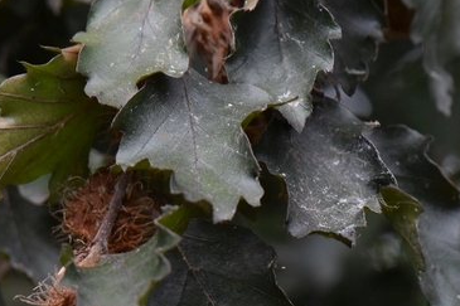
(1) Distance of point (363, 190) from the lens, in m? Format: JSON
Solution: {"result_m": 0.305}
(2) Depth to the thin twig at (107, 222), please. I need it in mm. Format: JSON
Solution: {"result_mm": 303}
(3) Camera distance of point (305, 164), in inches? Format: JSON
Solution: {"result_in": 12.2}
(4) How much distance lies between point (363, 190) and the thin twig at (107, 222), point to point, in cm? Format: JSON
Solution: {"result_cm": 5.8}
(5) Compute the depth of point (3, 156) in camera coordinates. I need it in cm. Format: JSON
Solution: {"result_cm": 30.6}
